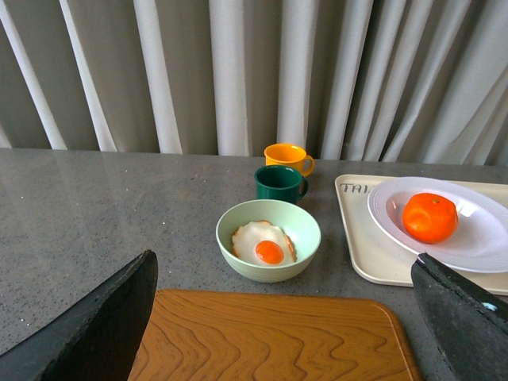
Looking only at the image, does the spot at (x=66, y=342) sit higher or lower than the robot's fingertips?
lower

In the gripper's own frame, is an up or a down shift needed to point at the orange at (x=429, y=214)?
down

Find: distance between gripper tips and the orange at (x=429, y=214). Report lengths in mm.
394 mm

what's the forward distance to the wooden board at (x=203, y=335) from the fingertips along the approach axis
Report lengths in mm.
125 mm

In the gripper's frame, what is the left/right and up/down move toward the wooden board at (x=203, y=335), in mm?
58 mm left; 209 mm down

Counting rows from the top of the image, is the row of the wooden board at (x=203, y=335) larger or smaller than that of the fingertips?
larger

